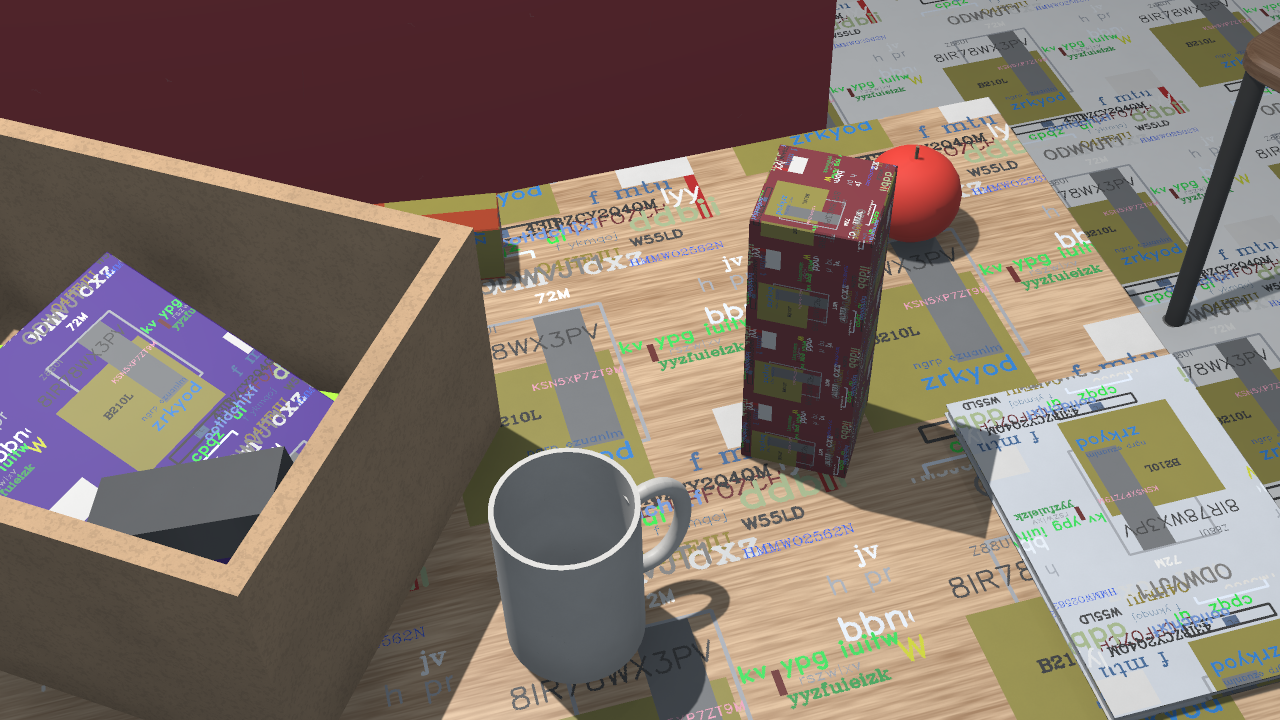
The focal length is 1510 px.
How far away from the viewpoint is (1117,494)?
91.1 centimetres

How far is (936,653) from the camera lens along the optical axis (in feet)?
2.79

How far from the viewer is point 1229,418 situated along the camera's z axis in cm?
202.8

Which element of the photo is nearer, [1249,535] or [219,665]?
[219,665]

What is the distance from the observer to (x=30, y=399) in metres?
0.86

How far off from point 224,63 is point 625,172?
0.46 m

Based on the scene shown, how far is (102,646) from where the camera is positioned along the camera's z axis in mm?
781

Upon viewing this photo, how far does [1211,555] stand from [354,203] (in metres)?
0.54

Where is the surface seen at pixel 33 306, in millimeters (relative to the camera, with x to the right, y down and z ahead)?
(-418, -37, 1043)

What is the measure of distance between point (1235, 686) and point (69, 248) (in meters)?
0.75

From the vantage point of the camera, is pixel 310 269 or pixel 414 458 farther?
pixel 310 269

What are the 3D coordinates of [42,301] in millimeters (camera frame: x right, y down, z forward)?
(-409, -40, 1035)

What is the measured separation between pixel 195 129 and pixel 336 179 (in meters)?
0.15

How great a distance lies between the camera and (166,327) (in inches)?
35.35

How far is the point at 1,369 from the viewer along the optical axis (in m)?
0.87

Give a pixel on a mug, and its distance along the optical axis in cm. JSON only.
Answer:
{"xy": [571, 527], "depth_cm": 86.4}

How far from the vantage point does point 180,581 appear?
69.4cm

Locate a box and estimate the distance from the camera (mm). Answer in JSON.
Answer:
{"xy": [813, 306], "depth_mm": 837}

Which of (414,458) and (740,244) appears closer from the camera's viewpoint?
(414,458)
